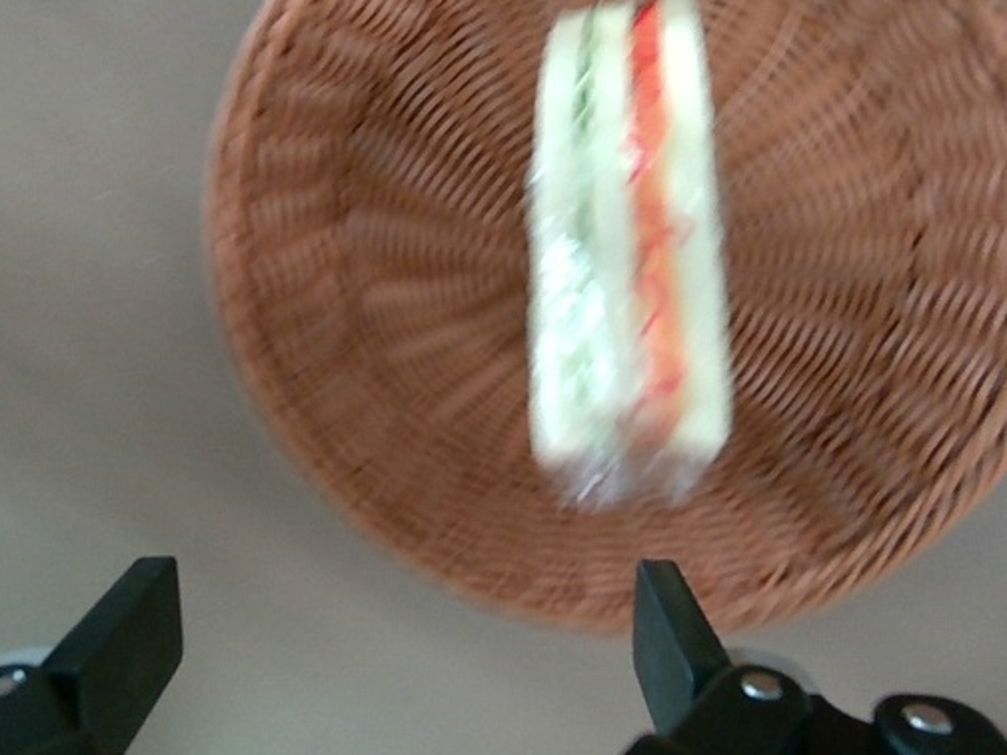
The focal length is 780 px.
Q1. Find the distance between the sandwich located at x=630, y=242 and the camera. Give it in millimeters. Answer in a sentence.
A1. The distance between the lens and the sandwich located at x=630, y=242 is 216 mm.

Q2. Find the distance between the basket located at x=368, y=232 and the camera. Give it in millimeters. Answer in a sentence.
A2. The distance between the lens and the basket located at x=368, y=232 is 322 mm.

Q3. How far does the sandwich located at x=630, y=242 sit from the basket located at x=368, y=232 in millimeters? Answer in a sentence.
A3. The actual distance between the basket located at x=368, y=232 and the sandwich located at x=630, y=242 is close to 138 mm.

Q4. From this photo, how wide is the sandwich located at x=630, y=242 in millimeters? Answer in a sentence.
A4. The true width of the sandwich located at x=630, y=242 is 54 mm.

